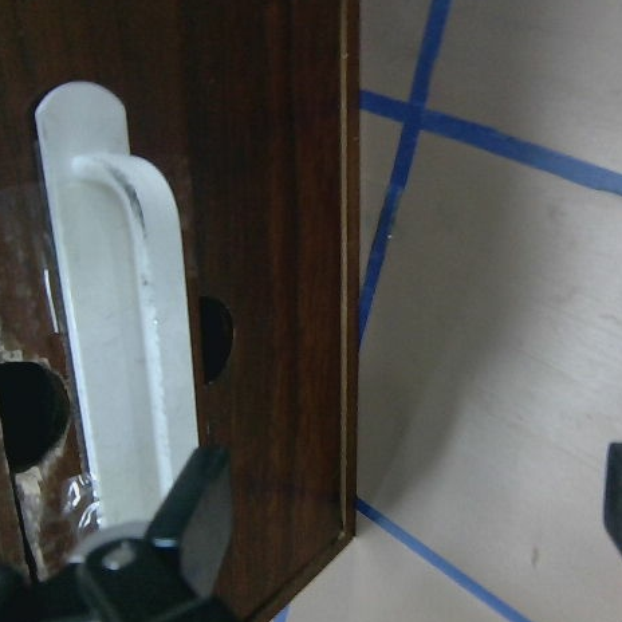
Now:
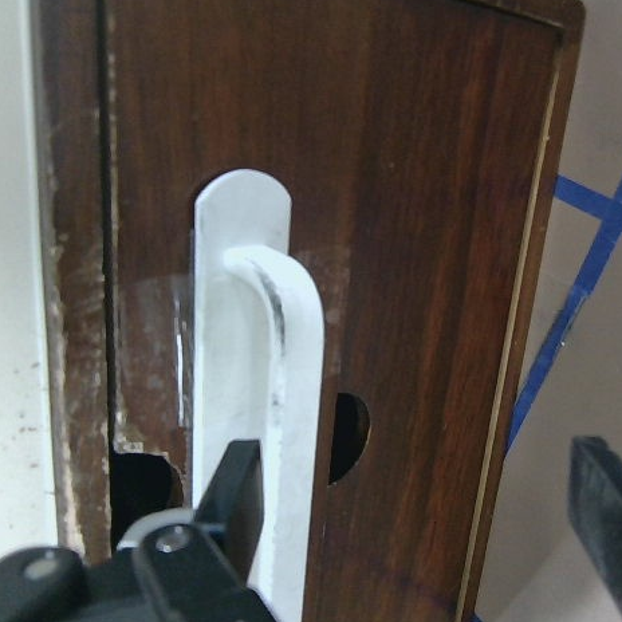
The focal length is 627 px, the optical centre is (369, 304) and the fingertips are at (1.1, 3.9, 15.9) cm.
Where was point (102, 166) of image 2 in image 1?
out of view
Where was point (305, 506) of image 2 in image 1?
[187, 382]
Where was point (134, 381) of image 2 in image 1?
[3, 290]
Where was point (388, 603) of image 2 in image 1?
[276, 496]
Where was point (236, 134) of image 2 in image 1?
[63, 50]
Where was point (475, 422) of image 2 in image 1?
[327, 319]
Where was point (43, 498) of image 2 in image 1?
out of view
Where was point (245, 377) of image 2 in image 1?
[111, 278]
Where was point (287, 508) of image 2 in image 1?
[172, 381]
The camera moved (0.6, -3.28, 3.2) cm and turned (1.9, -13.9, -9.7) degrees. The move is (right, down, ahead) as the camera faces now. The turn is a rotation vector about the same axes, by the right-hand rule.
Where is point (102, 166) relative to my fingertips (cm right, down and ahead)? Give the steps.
In image 1: out of view, so can't triangulate
Depth by eye ~ 15.1 cm
Right of the camera = (x - centre x) * depth / focal length = (102 - 369) * 15.1 / 627 = -6.4 cm
Down from the camera = (y - centre y) * depth / focal length = (166 - 304) * 15.1 / 627 = -3.3 cm
From the fingertips = (right, down, depth) - fingertips = (-6.4, -3.3, 15.1) - (1.1, 3.9, 15.9) = (-7.5, -7.2, -0.8) cm
Would the fingertips close on that exact spot? no
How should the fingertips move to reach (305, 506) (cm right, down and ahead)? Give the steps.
In image 1: (187, 382)
Lens distortion: small
With the camera's turn undone = (187, 382) rotated by (-1.9, 13.9, 9.7) degrees = (331, 381)
Parallax in y = 381 - 506 = -125 px
Pixels from centre = 381 - 304 = 77 px
Depth = (focal length * move down - pixels from centre * move ahead) / parallax = (627 * (-3.28) - 77 * 3.2) / (-125) = (-2056.56 - 246.4) / (-125) = -2302.96 / (-125) = 18.4 cm
Right of the camera = (x - centre x) * depth / focal length = (305 - 369) * 18.4 / 627 = -1.9 cm
Down from the camera = (y - centre y) * depth / focal length = (506 - 304) * 18.4 / 627 = 5.9 cm
From the fingertips = (right, down, depth) - fingertips = (-1.9, 5.9, 18.4) - (1.1, 3.9, 15.9) = (-3.0, 2.0, 2.5) cm
Would the fingertips close on that exact spot? no
